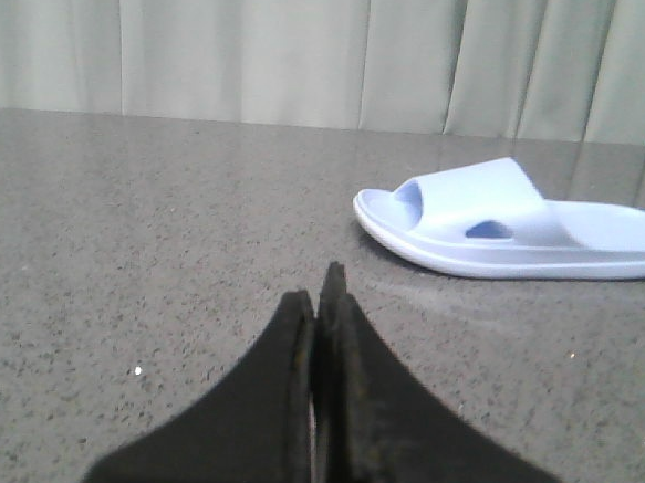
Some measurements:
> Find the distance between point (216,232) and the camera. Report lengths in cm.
41.0 centimeters.
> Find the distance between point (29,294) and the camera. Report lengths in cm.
32.0 centimeters.
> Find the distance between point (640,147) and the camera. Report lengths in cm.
75.0 centimeters.
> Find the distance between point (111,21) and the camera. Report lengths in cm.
67.2 centimeters.
